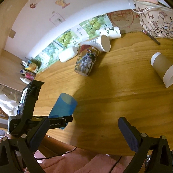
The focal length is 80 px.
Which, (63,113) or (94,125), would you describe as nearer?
(63,113)

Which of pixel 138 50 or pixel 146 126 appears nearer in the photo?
pixel 146 126

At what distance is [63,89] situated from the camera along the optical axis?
36.3cm

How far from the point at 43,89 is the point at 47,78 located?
7.3 centimetres

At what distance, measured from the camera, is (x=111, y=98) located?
9.23 inches

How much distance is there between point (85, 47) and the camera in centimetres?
26.6

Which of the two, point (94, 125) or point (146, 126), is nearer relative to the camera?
point (146, 126)

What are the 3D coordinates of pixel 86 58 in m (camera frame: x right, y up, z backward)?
(-0.001, 0.094, -0.267)

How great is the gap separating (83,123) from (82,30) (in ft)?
1.54

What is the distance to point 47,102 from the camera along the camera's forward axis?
0.40 m

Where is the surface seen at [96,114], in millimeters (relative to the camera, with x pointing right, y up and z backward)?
(29, -86, -239)

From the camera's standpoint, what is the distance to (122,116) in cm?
19.8

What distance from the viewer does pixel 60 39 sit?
451 millimetres

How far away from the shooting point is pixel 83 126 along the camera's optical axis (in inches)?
9.64

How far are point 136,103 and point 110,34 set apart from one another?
27.9 centimetres

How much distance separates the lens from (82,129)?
24.2 cm

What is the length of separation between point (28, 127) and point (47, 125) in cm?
5.7
